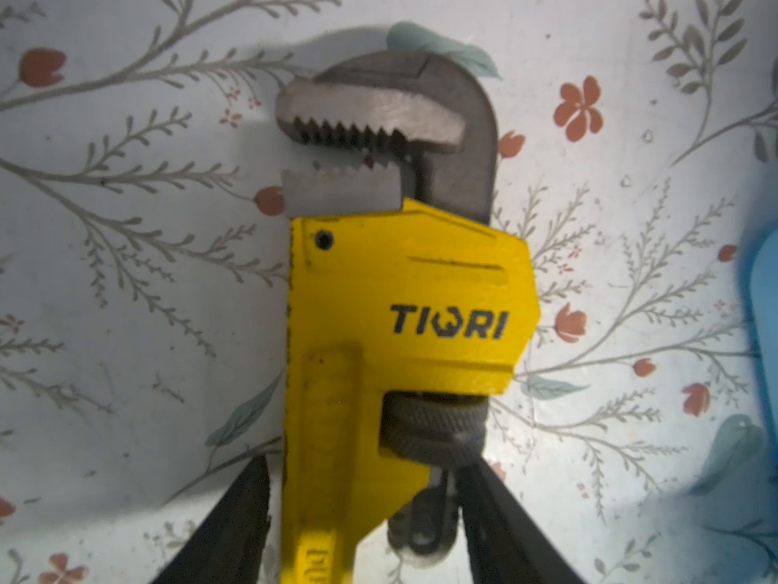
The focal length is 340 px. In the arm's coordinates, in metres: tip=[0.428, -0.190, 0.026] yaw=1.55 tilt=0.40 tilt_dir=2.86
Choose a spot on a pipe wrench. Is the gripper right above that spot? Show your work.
Pipe wrench: pixel (403, 300)
Where the gripper would land: (361, 477)
Error right in the picture ≈ 0.008 m
Error up in the picture ≈ 0.047 m
Picture right, in the arm's axes = (cos(yaw), sin(yaw)) = (cos(1.55), sin(1.55)) = (0.021, 1.000)
Picture up, in the arm's axes = (-sin(yaw), cos(yaw)) = (-1.000, 0.021)
Move = error right × picture right + error up × picture up = 0.008 × (0.021, 1.000) + 0.047 × (-1.000, 0.021) = (-0.047, 0.009) m
Goal = tip + move = (0.428, -0.190) + (-0.047, 0.009) = (0.381, -0.181) m
Distance to move = √((-0.047)² + 0.009²) = 0.048 m
Lined up (within 0.02 m)? 0.048 ≥ 0.02, so no
